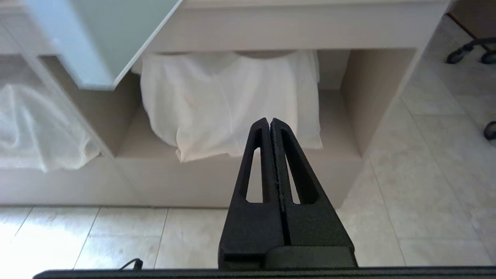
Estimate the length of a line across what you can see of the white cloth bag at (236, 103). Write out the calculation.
Actual size ≈ 53.3 cm
Opposite edges: (145, 108), (317, 100)
Size in pixels = √((317 − 145)² + (108 − 100)²) = 172 px
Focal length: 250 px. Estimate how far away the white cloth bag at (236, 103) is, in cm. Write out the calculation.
Depth = focal length × actual size ÷ size in pixels = 250 × 53.3 ÷ 172 = 77.5 cm
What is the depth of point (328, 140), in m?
0.862
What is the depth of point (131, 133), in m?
0.911
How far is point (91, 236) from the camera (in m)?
1.090
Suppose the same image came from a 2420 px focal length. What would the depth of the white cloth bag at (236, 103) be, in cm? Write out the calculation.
Depth = focal length × actual size ÷ size in pixels = 2420 × 53.3 ÷ 172 = 749.9 cm
